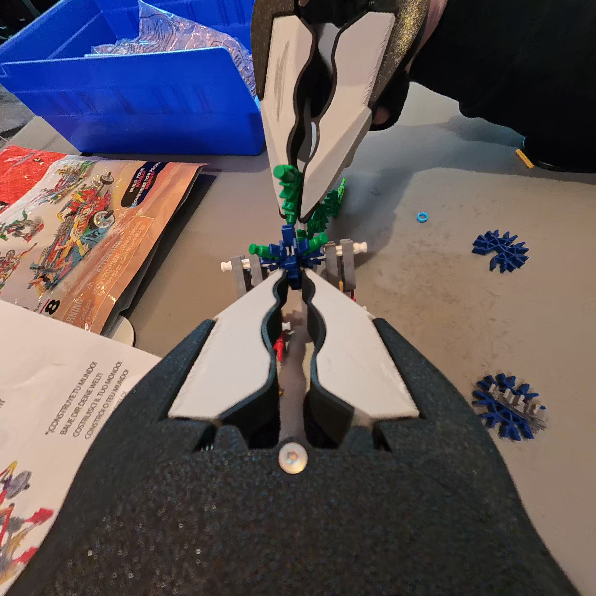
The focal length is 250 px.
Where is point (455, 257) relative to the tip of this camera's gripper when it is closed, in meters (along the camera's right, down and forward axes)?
(0.132, -0.019, 0.059)

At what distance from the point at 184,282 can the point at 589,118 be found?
1.177 ft

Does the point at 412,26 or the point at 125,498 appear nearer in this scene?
the point at 125,498

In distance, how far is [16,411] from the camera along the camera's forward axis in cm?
8.4

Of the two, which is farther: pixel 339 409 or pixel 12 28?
pixel 12 28

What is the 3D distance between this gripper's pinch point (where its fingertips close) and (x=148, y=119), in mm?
276

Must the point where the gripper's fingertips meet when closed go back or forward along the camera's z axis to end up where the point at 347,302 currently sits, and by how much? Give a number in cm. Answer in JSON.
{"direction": "back", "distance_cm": 4.7}

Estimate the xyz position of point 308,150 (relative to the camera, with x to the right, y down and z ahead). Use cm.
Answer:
(0.7, -10.9, 18.5)

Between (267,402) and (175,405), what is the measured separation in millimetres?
24

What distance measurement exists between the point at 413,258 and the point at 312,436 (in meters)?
0.162

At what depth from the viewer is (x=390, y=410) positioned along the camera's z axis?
0.064 meters

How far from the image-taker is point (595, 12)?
15.7cm

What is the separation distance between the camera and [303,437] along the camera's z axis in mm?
168

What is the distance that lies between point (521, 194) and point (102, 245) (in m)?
0.396

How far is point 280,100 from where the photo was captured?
13.9cm

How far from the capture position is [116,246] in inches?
9.15

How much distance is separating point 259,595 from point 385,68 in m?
0.183

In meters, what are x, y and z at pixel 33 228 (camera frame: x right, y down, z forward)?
(-0.296, -0.077, 0.279)

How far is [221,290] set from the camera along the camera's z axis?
8.87 inches

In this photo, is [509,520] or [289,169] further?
[289,169]

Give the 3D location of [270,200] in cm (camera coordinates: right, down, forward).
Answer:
(-2.9, -10.3, 26.5)

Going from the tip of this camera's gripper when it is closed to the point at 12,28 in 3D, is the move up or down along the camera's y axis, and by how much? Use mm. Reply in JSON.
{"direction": "up", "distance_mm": 1875}

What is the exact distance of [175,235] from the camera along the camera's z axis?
26.1cm

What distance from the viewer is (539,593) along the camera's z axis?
3.7 centimetres

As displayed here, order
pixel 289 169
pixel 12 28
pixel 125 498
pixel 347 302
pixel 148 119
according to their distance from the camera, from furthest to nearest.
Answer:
pixel 12 28
pixel 148 119
pixel 289 169
pixel 347 302
pixel 125 498

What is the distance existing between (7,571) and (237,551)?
9.7cm

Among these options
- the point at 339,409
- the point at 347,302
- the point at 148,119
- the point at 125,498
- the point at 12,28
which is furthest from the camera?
the point at 12,28
